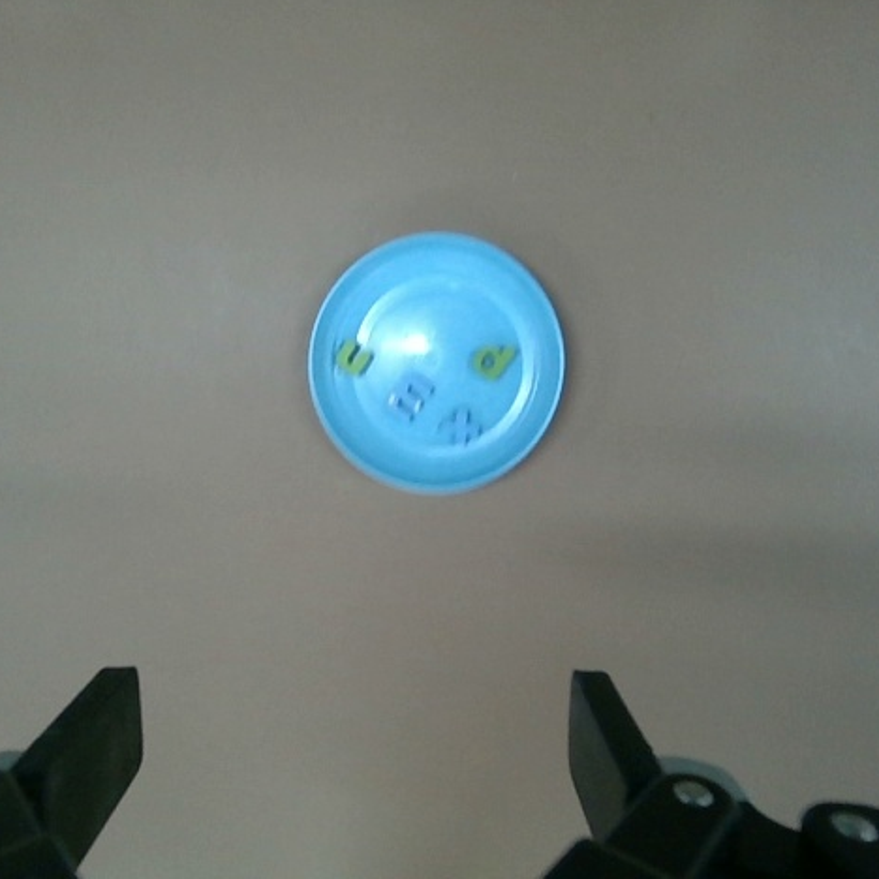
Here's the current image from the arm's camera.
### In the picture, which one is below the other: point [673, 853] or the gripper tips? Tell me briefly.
Point [673, 853] appears below the gripper tips in the picture.

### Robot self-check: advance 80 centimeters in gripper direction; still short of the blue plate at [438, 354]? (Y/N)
N

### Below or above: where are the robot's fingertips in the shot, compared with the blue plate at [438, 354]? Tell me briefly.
In the shot, the robot's fingertips are below the blue plate at [438, 354].

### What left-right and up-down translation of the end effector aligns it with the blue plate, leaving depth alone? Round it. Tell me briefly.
Correction is 4 centimeters right and 9 centimeters up.

